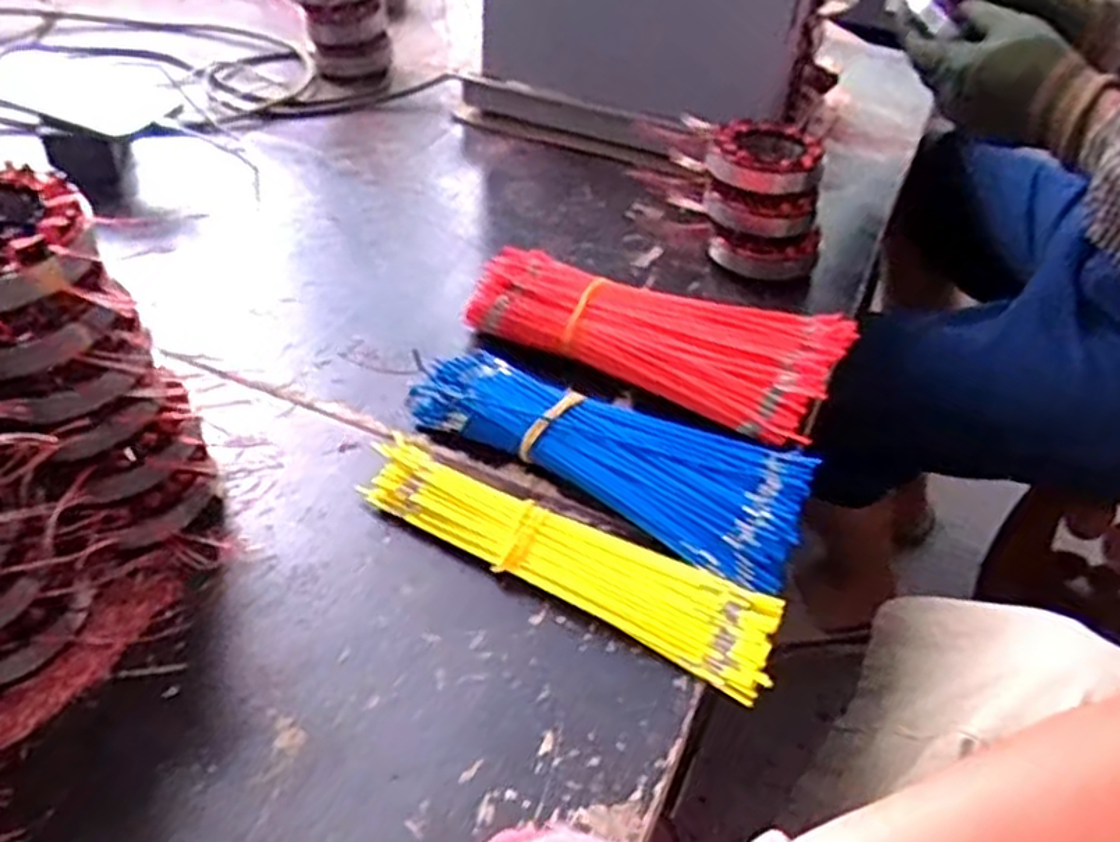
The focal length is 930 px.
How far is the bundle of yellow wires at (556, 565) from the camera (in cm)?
50.7
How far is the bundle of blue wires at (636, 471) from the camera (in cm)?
56.0
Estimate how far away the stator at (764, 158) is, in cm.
72.0
